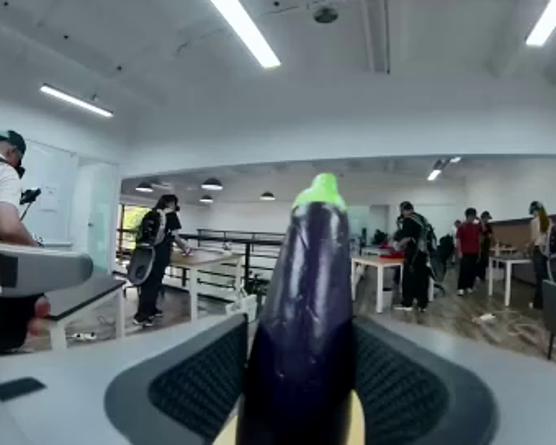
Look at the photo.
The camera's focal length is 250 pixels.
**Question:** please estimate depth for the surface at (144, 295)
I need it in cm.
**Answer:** 289.0

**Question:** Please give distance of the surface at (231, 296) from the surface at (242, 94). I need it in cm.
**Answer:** 339.3

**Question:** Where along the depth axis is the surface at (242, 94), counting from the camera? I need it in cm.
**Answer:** 394.4

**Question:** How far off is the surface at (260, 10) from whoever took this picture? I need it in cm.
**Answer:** 235.9

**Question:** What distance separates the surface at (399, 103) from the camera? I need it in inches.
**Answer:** 116.2

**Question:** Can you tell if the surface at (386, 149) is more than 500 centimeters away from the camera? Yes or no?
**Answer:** no

